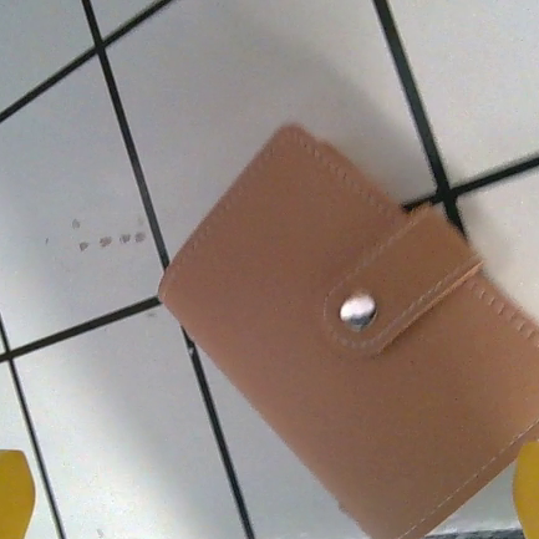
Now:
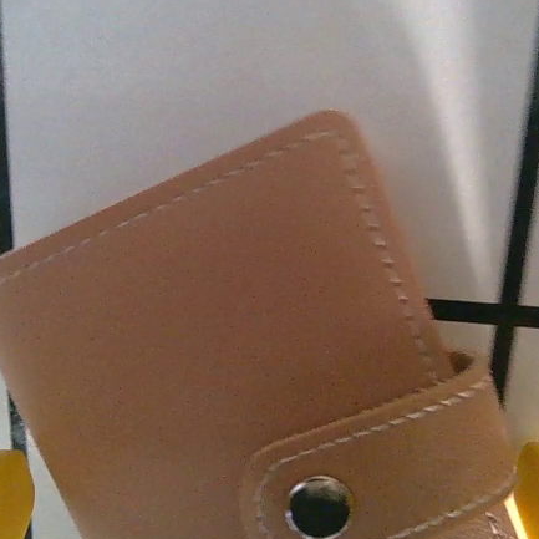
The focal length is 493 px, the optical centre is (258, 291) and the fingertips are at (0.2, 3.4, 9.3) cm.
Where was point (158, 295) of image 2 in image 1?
[245, 233]
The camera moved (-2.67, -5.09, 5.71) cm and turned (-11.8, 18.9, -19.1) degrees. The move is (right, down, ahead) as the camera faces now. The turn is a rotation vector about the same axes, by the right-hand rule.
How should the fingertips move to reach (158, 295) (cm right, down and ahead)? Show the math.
Same point in image 1: (245, 233)
Lens distortion: small
Corrected for the turn = (245, 233) rotated by (11.8, -18.9, 19.1) degrees = (113, 90)
Parallax in y = 90 - 295 = -205 px
Pixels from centre = 90 - 291 = -201 px
Depth = (focal length × move down - pixels from centre × move ahead) / parallax = (493 × (-5.09) - (-201) × 5.71) / (-205) = (-2509.37 - (-1147.71)) / (-205) = -1361.66 / (-205) = 6.6 cm
Right of the camera = (x - centre x) × depth / focal length = (158 - 258) × 6.6 / 493 = -1.3 cm
Down from the camera = (y - centre y) × depth / focal length = (295 - 291) × 6.6 / 493 = 0.1 cm
From the fingertips = (right, down, depth) - fingertips = (-1.3, 0.1, 6.6) - (0.2, 3.4, 9.3) = (-1.5, -3.3, -2.7) cm
Is that point where the fingertips would close? no
